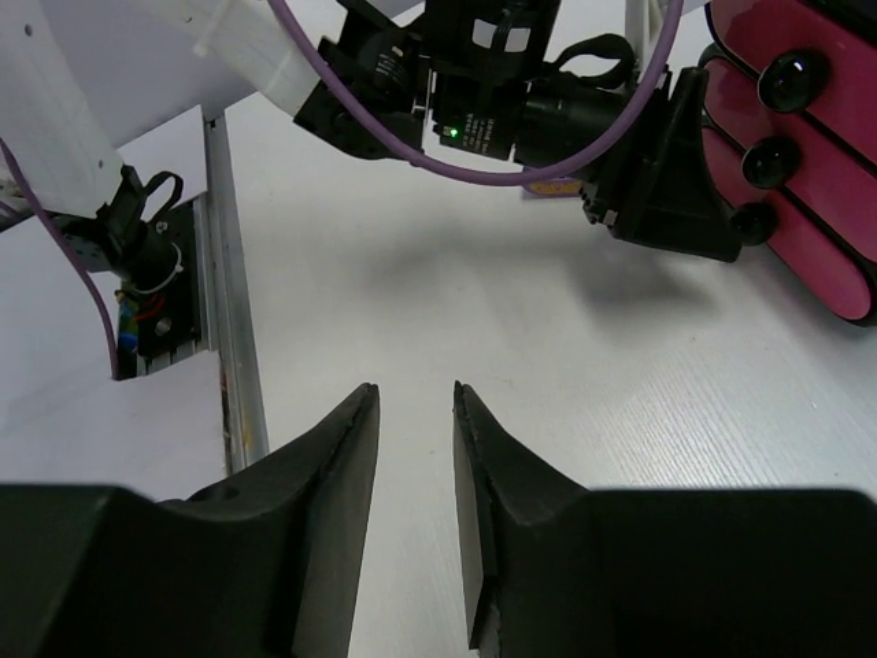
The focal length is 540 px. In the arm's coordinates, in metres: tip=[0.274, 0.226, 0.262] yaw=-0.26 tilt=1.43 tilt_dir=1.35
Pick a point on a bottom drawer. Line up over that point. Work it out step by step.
Bottom drawer: at (820, 263)
Where the gripper would land: (539, 546)
Error right in the picture: about 0.198 m
Error up in the picture: about 0.151 m
Picture right, in the arm's axes = (cos(yaw), sin(yaw)) = (cos(-0.26), sin(-0.26)) = (0.966, -0.257)
Picture up, in the arm's axes = (-sin(yaw), cos(yaw)) = (0.257, 0.966)
Move = error right * picture right + error up * picture up = 0.198 * (0.966, -0.257) + 0.151 * (0.257, 0.966) = (0.230, 0.095) m
Goal = tip + move = (0.274, 0.226) + (0.230, 0.095) = (0.504, 0.321) m
Distance to move = sqrt(0.230^2 + 0.095^2) = 0.249 m
Lined up before the move (within 0.02 m)? 0.249 >= 0.02, so no
